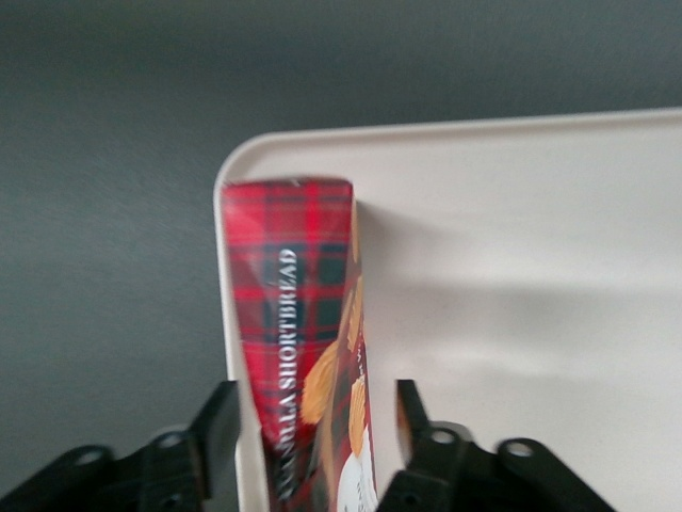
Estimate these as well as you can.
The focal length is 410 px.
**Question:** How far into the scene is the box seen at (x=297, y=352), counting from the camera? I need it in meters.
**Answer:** I'd estimate 0.114 meters.

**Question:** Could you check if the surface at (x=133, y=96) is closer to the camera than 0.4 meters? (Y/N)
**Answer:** Y.

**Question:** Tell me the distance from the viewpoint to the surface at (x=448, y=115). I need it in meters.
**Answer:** About 0.223 meters.

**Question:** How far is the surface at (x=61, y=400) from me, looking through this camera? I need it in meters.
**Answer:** It's roughly 0.231 meters from the lens.

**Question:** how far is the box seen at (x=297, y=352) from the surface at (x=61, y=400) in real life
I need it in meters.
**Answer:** Roughly 0.195 meters in a straight line.

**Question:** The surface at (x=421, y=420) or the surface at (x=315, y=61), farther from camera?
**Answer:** The surface at (x=315, y=61), I'd say.

